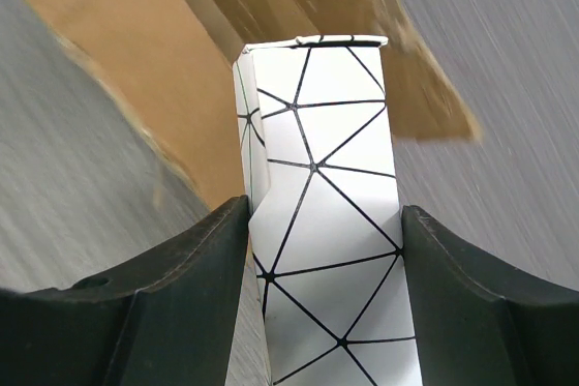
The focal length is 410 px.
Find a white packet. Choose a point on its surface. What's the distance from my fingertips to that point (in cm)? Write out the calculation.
Where the fingertips would meet: at (324, 212), depth ≈ 14.9 cm
White packet: at (323, 138), depth ≈ 13.3 cm
Ahead = object depth − fingertip depth = 13.3 − 14.9 = -1.6 cm
Right of the fingertips ≈ 0.0 cm
Down from the fingertips ≈ -2.6 cm
Total distance = √(ahead² + right² + down²) = √((-1.6)² + 0.0² + (-2.6)²) = 3.1 cm
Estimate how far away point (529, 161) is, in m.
0.451
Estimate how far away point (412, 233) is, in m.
0.124
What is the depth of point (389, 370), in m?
0.138
